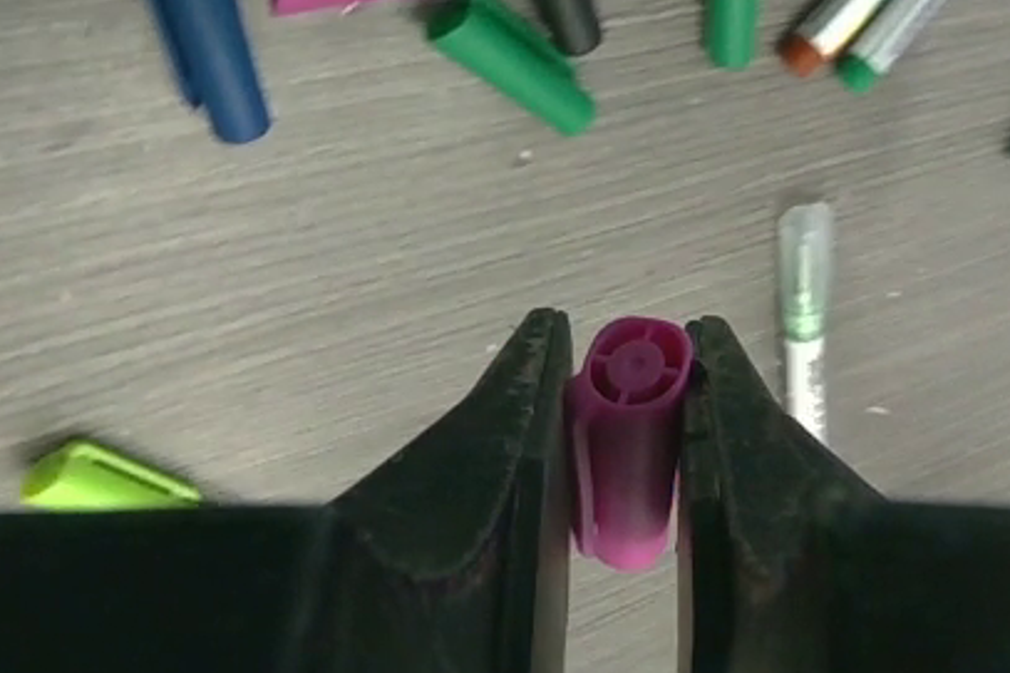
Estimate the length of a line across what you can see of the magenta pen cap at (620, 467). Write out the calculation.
Real size ≈ 3.1 cm
Opposite edges: (607, 565), (640, 319)
Size in the image = sqrt((640 - 607)^2 + (565 - 319)^2) = 248 px
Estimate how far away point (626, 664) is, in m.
0.367
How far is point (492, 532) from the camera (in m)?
0.074
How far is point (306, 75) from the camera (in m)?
0.206
